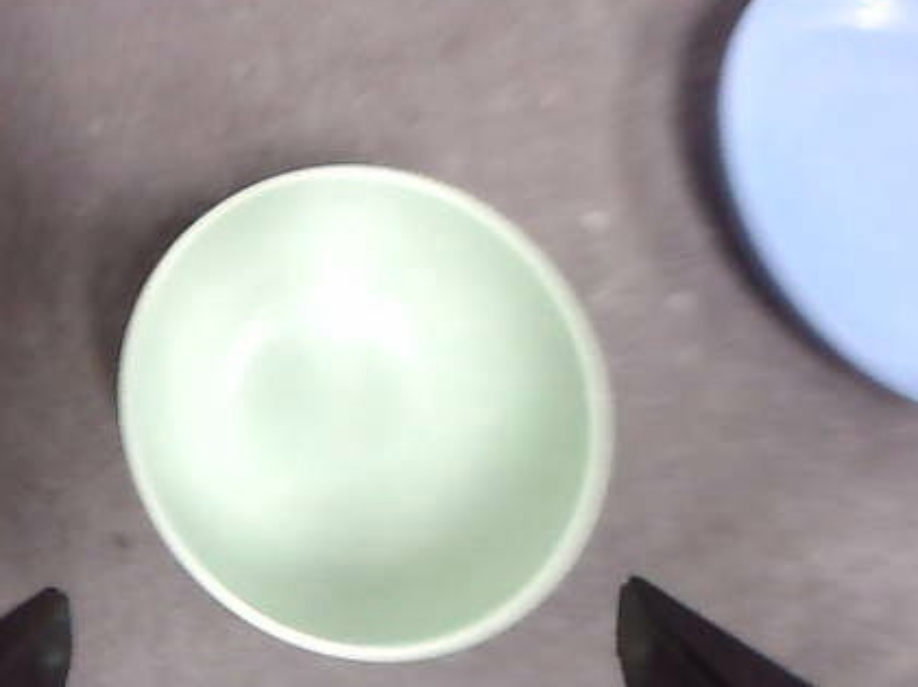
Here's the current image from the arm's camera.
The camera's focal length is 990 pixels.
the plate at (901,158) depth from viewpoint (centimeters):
40
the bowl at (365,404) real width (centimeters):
14
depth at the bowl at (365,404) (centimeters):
32
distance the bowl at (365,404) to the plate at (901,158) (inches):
10
